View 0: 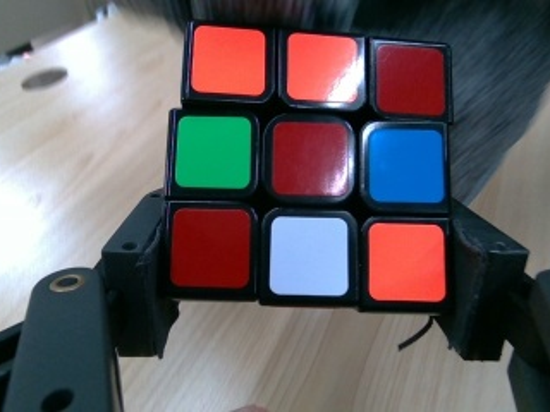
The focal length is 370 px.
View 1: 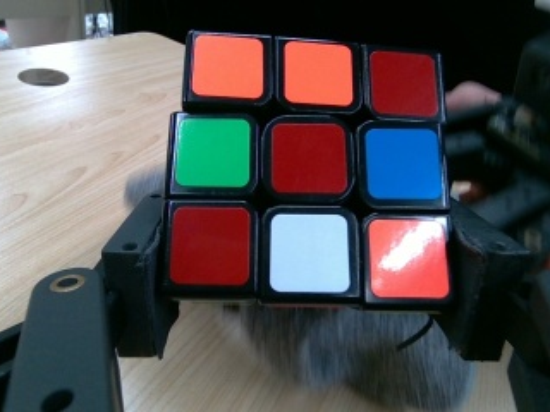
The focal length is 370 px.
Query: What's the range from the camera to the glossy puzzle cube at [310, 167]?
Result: 8.4 centimeters
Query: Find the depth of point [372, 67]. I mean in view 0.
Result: 8.7 centimeters
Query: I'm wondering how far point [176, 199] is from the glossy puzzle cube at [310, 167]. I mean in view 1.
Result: 3.1 centimeters
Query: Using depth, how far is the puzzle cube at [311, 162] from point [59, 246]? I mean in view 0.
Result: 19.1 centimeters
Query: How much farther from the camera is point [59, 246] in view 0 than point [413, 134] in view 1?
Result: 12.5 centimeters
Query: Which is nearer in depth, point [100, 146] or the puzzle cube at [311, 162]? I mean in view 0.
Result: The puzzle cube at [311, 162]
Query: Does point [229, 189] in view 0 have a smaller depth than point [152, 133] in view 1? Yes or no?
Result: Yes
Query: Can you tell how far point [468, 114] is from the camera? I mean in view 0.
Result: 12.6 centimeters
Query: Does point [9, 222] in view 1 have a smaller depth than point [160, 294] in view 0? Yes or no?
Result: No
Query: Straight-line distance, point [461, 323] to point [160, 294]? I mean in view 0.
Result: 6.4 centimeters
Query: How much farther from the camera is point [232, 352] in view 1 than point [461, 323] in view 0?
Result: 11.7 centimeters
